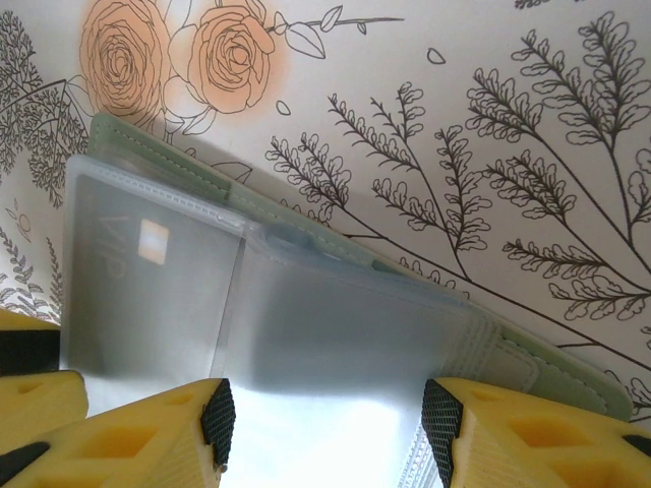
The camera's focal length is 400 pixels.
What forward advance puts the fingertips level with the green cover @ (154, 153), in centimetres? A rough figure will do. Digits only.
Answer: 5
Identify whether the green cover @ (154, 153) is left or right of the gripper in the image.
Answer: left
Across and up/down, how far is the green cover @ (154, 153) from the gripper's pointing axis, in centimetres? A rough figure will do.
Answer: left by 5, up by 5
